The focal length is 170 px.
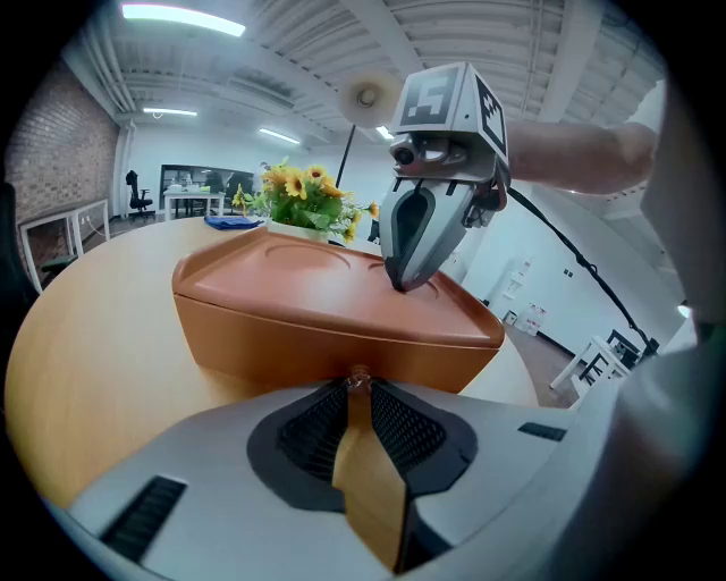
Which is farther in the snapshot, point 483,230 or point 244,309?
point 483,230

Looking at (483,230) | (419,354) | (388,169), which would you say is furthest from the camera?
(388,169)

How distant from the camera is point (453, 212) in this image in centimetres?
11.0

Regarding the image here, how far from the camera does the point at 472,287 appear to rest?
279.4cm

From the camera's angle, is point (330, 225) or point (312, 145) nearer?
point (330, 225)

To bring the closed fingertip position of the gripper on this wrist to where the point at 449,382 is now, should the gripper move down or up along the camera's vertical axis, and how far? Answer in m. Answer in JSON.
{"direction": "down", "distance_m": 0.029}

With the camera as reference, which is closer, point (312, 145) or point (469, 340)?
point (469, 340)

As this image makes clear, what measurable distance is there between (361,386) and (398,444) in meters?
0.047

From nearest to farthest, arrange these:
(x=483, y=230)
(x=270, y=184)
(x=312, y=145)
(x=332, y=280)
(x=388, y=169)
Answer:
(x=332, y=280)
(x=270, y=184)
(x=483, y=230)
(x=388, y=169)
(x=312, y=145)

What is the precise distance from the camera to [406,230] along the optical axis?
6.04 inches

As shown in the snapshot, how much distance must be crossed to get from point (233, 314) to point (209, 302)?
1.6cm

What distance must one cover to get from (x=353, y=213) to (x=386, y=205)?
145 millimetres

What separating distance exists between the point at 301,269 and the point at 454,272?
11.192 ft

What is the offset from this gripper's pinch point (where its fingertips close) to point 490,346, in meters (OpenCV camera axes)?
(0.090, -0.008, 0.000)

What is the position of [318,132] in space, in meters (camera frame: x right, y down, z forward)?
(-1.107, -3.850, 3.297)

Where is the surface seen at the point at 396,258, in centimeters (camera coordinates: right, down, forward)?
(2.9, -2.6, 14.7)

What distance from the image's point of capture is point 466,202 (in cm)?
10.6

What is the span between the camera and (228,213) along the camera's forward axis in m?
3.333

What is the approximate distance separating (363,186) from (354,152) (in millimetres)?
942

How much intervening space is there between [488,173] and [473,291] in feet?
10.885

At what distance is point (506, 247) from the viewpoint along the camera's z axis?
7.705 ft

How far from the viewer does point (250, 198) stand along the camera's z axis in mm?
231

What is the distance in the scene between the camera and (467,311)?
0.478 feet

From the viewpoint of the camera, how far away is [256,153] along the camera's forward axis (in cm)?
335.9

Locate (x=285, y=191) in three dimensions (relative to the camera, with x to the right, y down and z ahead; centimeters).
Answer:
(-11.4, -14.2, 21.9)

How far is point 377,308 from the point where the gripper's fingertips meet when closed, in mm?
40

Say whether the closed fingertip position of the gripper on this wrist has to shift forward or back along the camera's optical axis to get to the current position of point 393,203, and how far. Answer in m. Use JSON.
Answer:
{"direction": "forward", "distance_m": 0.040}
